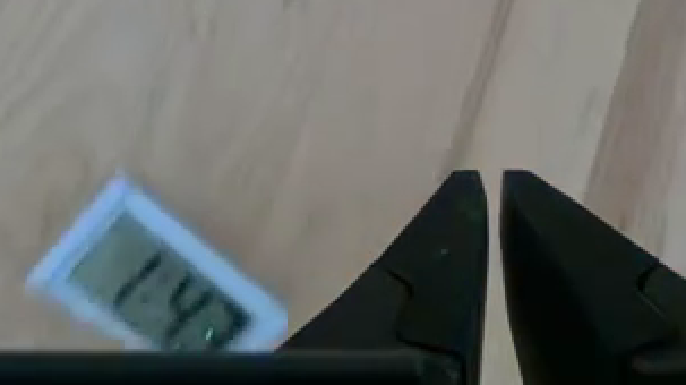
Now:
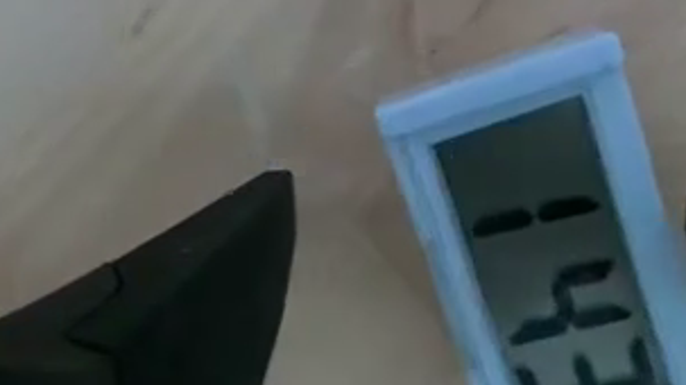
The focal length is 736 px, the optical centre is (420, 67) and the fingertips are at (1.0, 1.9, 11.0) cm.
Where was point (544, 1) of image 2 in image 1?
[73, 196]
